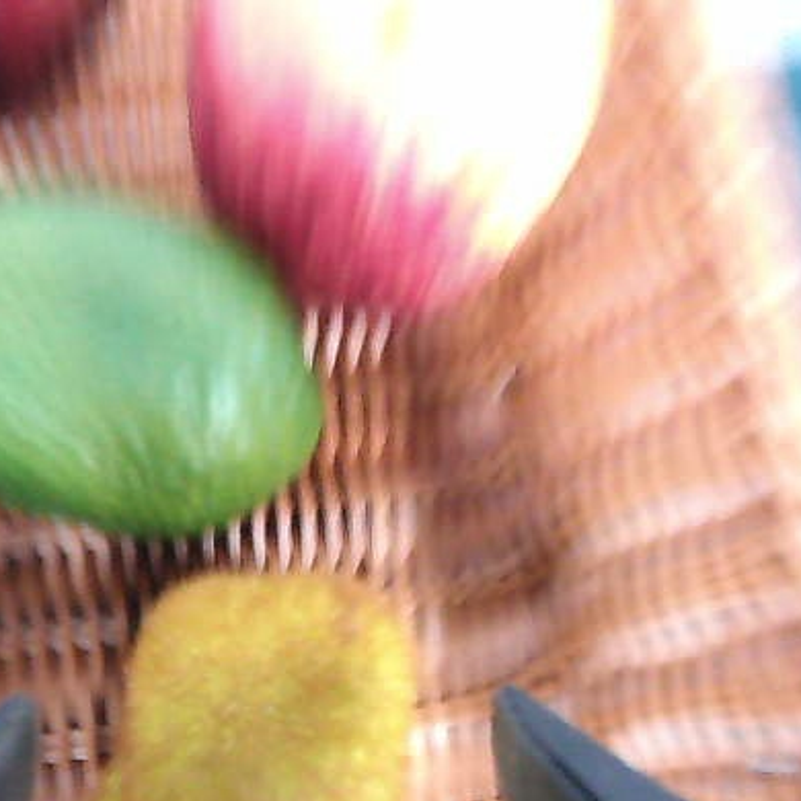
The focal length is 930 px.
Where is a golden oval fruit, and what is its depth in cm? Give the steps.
Location: (249, 781)
Edges: (105, 770), (408, 786)
Apparent size = √((408 - 105)² + (786 - 770)²) = 303 px
Physical size ≈ 4.9 cm
Depth = focal length × physical size / apparent size = 930 × 4.9 / 303 = 15.0 cm
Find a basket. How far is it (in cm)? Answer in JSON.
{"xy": [664, 578], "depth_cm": 17.2}
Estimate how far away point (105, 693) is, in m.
0.188
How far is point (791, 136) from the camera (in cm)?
23.6
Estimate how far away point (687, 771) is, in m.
0.170
